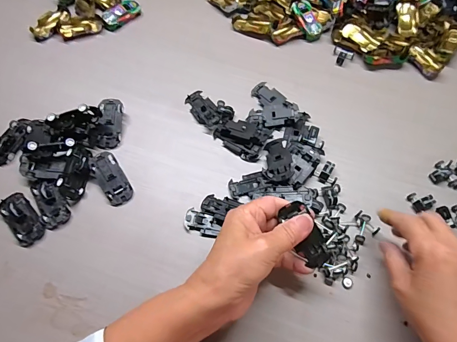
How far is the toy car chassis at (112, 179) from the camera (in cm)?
39.6
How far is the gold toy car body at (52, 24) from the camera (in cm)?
50.9
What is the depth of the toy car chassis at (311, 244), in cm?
32.6
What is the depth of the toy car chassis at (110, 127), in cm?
43.1
